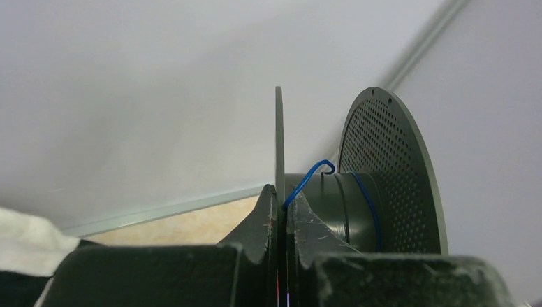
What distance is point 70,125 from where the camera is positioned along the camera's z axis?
0.427 metres

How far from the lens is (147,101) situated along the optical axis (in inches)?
18.43

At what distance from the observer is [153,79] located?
0.446 m

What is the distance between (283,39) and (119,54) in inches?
10.42

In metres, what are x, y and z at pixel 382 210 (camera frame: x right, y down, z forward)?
(0.061, 0.031, 0.162)

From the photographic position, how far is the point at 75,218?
565mm

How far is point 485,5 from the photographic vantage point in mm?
689

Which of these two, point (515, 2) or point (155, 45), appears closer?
point (155, 45)

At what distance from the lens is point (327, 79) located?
0.692 m

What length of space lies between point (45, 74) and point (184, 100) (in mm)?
189

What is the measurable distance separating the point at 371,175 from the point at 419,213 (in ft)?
0.174

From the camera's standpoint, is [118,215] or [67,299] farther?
[118,215]

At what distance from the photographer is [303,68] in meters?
0.615

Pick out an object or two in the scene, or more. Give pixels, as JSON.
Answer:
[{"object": "blue cable", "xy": [306, 180]}]

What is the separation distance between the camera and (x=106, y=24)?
359mm

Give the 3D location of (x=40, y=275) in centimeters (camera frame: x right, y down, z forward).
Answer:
(-23.0, 12.2, 30.9)

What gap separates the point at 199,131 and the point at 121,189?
0.182 meters

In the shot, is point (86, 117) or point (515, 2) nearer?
point (86, 117)
